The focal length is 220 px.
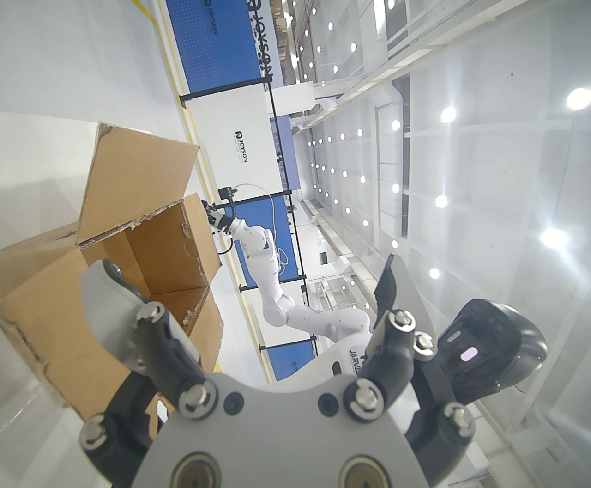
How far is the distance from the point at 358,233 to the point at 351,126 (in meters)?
3.76

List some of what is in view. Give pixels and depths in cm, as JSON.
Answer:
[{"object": "box", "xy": [137, 240], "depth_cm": 51.4}]

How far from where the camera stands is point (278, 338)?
403.6 centimetres

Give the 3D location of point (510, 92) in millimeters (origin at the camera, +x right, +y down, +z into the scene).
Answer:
(4043, -2750, 3481)

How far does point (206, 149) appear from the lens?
111.34 inches

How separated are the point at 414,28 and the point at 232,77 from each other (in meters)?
4.99

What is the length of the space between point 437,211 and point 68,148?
258.19 inches

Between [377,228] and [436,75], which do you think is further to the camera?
[377,228]

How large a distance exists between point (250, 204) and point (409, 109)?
17.600 feet

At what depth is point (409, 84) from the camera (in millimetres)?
5357

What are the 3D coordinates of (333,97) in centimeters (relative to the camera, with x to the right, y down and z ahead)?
(172.8, -508.5, 732.2)

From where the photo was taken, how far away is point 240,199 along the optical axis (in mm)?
3129

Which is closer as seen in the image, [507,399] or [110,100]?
[110,100]

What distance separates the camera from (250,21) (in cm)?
226.3

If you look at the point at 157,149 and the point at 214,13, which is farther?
the point at 214,13

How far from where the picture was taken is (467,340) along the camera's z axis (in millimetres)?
468

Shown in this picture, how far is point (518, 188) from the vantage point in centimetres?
372.9

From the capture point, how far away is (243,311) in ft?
12.45
